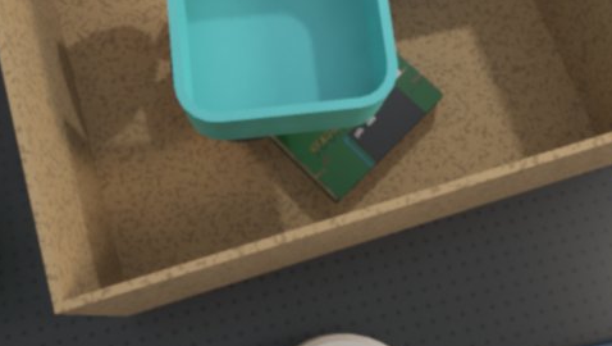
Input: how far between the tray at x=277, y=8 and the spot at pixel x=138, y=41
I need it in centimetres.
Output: 15.7
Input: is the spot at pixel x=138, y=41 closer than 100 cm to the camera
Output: Yes
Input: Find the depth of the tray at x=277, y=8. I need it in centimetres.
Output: 38.5
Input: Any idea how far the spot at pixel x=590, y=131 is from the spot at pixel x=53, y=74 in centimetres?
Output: 41.7
